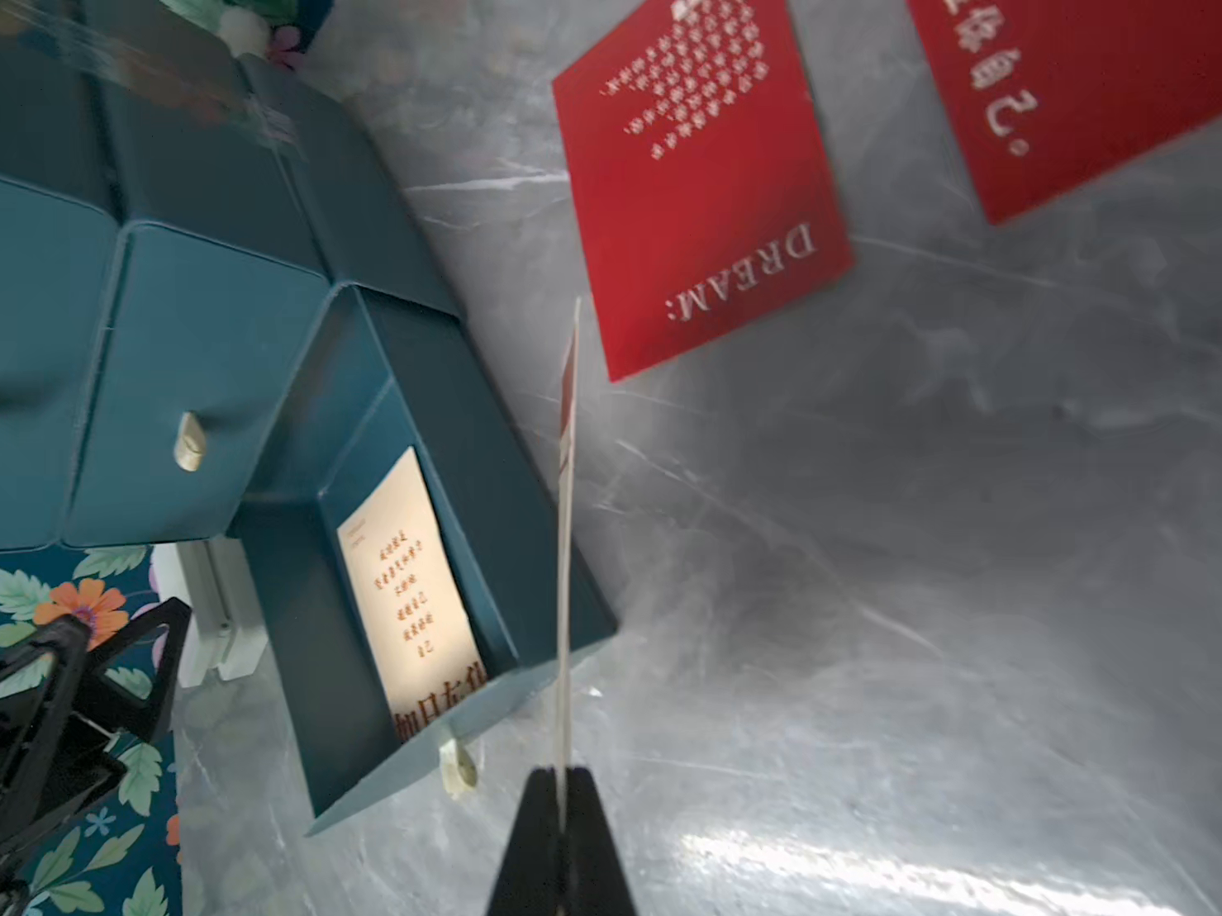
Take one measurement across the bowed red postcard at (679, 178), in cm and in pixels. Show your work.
Real span ≈ 10.3 cm
Edge pixels: (575, 206), (821, 142)
Span in pixels = √((821 − 575)² + (206 − 142)²) = 254 px
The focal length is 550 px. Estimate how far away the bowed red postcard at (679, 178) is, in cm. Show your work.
Distance from the camera = focal length × real span ÷ span in pixels = 550 × 10.3 ÷ 254 = 22.3 cm
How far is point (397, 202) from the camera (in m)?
0.336
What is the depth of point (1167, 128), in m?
0.132
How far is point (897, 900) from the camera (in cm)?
16.5
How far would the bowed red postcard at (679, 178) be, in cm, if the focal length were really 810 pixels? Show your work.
Distance from the camera = focal length × real span ÷ span in pixels = 810 × 10.3 ÷ 254 = 32.8 cm
